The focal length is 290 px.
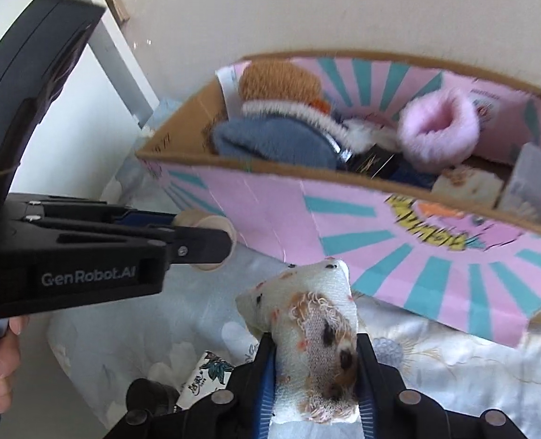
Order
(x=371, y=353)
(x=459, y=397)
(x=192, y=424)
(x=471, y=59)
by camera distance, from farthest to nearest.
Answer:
1. (x=471, y=59)
2. (x=459, y=397)
3. (x=371, y=353)
4. (x=192, y=424)

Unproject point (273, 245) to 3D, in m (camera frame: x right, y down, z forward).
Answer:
(0.002, 0.020, 0.221)

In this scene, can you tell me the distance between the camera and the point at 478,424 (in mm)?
47

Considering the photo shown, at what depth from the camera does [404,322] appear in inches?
6.71

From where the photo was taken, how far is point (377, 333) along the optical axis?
17.3 centimetres

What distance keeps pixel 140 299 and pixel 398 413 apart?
264 mm

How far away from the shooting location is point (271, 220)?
0.645 feet

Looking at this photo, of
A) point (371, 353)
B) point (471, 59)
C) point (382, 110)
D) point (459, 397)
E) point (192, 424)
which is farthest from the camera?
point (382, 110)

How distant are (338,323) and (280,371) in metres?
0.029

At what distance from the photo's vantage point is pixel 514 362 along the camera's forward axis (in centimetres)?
12.3

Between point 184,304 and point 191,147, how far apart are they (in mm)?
149

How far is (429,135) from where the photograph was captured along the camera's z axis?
192mm

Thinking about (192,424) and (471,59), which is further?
(471,59)

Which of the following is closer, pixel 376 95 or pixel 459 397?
pixel 459 397

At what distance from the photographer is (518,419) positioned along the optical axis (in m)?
0.098

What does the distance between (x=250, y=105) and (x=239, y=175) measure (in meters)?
0.094

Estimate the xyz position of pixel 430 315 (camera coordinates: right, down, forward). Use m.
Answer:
(0.106, 0.062, 0.164)

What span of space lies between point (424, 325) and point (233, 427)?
15.4 centimetres

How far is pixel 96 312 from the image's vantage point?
0.276 meters

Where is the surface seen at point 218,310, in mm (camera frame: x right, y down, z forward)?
(-43, 72, 225)

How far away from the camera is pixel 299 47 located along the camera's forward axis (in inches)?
10.68

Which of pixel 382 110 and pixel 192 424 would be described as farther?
pixel 382 110

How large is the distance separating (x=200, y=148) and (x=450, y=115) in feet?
0.759
